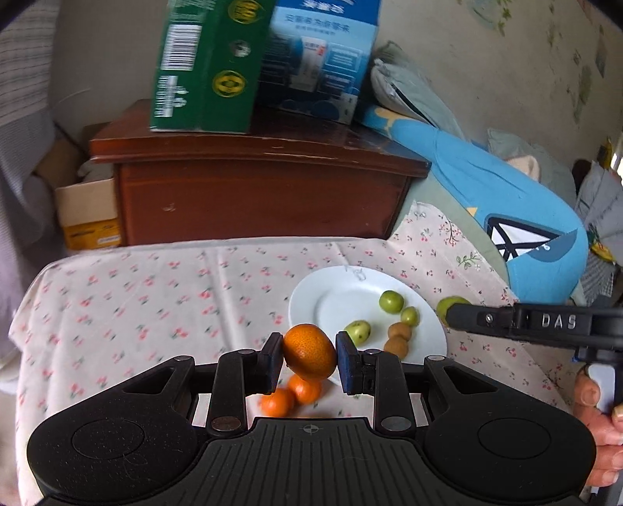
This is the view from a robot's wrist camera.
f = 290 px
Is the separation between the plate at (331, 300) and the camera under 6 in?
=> no
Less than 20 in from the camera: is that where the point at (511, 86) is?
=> no
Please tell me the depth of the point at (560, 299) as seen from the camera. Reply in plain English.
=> The point at (560, 299) sits about 10.3 in away.
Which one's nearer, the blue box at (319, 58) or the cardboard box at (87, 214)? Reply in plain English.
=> It looks like the cardboard box is nearer.
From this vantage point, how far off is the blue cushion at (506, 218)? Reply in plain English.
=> About 12.9 in from the camera.
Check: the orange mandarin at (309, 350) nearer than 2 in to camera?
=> no
